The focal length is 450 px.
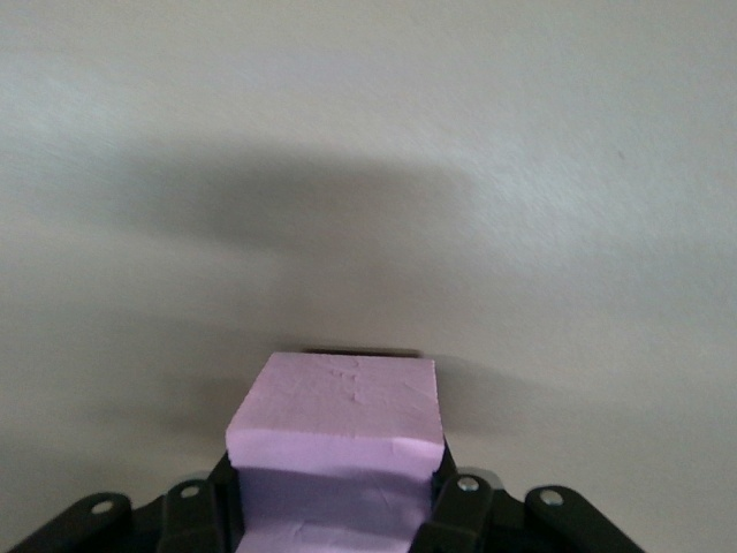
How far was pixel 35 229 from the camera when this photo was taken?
18.3 centimetres

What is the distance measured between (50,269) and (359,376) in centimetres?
14.0

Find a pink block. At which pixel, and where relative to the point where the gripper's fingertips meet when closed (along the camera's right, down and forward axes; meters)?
(336, 429), offset (0.001, -0.017, -0.038)

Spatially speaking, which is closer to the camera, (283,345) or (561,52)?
(561,52)

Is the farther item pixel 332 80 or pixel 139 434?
pixel 139 434

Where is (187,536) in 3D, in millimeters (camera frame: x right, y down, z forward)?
(-37, 52, 89)

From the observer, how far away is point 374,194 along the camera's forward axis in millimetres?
172

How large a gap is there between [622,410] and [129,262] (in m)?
0.212

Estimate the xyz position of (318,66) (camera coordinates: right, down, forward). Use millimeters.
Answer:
(-20, -79, 164)

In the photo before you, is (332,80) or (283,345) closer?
(332,80)

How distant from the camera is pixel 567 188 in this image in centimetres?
16.7

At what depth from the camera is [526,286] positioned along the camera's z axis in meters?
0.175

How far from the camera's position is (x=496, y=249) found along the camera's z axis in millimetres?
173

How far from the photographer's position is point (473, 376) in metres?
0.183

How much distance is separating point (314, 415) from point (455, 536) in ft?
0.185

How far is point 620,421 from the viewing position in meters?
0.183

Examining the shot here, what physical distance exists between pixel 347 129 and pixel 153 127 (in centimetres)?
7.6

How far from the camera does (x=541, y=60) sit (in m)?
0.159
